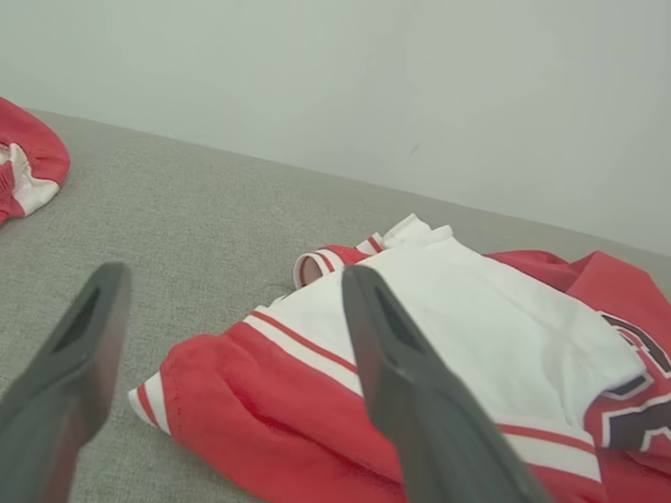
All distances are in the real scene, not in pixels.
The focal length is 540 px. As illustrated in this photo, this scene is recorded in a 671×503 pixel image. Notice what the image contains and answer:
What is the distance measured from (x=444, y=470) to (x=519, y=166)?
765 mm

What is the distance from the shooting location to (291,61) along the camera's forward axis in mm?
674

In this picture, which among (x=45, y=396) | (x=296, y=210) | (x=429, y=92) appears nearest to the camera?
(x=45, y=396)

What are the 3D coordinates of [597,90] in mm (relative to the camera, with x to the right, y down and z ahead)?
(326, -205, 756)

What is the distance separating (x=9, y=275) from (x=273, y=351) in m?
0.150

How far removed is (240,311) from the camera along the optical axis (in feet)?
0.956

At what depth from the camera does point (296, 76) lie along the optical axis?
2.244ft

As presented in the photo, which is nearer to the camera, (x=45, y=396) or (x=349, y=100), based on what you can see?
(x=45, y=396)

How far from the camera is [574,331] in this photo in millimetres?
261

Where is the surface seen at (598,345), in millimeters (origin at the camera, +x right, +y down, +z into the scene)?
(111, 41, 253)

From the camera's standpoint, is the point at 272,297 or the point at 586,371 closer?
the point at 586,371

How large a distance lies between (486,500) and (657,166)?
87.0 centimetres

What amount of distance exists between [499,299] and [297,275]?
0.108 m

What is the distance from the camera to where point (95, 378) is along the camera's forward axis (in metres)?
0.078

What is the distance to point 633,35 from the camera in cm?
73.1

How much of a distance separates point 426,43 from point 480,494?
69.2 centimetres

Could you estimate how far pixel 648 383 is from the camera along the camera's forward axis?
0.253 metres

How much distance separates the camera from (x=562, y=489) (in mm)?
217

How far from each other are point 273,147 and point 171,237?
1.351ft

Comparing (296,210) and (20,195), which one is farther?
(296,210)

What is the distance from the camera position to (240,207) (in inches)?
15.59

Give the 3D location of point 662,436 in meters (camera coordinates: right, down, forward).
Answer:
(0.132, 0.077, 0.244)

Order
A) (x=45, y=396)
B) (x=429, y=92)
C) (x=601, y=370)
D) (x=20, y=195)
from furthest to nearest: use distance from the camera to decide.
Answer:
1. (x=429, y=92)
2. (x=20, y=195)
3. (x=601, y=370)
4. (x=45, y=396)
